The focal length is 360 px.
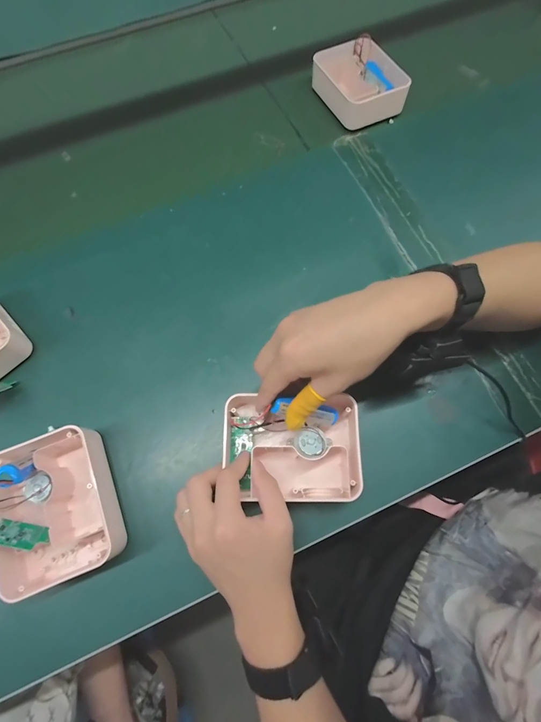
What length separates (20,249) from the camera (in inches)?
17.92

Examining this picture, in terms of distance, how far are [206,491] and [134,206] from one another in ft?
1.24

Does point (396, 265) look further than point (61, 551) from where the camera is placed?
Yes

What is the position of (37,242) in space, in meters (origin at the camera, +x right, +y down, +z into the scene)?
(-0.300, -0.153, 0.459)

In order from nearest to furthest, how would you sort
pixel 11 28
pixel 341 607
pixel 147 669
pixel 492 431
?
pixel 492 431, pixel 341 607, pixel 11 28, pixel 147 669

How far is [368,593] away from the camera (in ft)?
1.45

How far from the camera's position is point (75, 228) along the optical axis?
467mm

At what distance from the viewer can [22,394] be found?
0.39 meters

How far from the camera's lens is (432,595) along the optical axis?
37.6 centimetres

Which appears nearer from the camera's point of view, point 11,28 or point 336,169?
point 336,169

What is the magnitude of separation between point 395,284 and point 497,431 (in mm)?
214

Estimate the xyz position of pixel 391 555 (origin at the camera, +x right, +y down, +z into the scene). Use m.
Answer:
(0.155, 0.249, 0.457)

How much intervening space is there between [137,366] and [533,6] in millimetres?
859

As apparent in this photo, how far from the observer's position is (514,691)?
264 mm

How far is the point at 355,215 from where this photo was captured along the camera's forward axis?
0.46 metres

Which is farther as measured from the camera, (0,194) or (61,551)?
(0,194)

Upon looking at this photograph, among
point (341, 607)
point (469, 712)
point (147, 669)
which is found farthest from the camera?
point (147, 669)

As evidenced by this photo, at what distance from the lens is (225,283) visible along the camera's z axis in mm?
430

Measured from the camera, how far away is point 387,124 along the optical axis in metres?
0.52

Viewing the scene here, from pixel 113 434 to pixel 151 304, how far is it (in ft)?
0.51

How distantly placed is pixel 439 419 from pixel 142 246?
0.41 m

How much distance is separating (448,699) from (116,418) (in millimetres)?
404

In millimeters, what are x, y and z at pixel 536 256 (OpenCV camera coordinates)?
(238, -94, 320)
